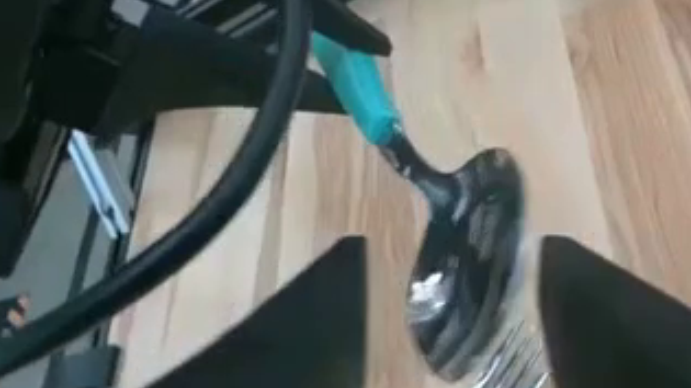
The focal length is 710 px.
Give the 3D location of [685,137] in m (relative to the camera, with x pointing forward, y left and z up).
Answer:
(0.270, -0.133, 0.022)

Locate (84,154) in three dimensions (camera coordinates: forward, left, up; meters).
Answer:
(0.496, 0.177, 0.028)

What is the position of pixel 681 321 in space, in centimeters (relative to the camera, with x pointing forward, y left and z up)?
(7.6, -3.6, -1.4)

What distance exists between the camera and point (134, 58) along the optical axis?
0.626 feet

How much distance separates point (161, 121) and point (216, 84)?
1.179 ft

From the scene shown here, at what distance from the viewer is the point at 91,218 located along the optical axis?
21.44 inches

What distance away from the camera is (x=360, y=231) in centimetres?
36.1

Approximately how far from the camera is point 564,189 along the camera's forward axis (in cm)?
29.6

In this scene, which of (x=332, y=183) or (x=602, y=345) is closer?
(x=602, y=345)

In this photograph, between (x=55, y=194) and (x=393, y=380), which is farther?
(x=55, y=194)

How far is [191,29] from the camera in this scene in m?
0.206

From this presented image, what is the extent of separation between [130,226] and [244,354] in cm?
45.6

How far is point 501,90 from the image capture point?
343 millimetres

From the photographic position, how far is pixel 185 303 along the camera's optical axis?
42.6 cm

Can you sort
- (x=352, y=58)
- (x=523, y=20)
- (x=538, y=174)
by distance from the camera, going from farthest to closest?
(x=523, y=20) → (x=538, y=174) → (x=352, y=58)

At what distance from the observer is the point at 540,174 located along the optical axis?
0.307m

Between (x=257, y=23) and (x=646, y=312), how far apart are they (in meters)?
0.445

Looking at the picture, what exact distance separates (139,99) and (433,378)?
0.556 feet

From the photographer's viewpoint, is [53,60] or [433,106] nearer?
[53,60]

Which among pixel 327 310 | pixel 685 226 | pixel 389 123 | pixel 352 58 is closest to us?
pixel 327 310

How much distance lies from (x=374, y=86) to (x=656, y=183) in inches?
5.42

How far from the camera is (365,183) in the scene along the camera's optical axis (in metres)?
0.374

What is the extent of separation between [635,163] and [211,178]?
277 millimetres
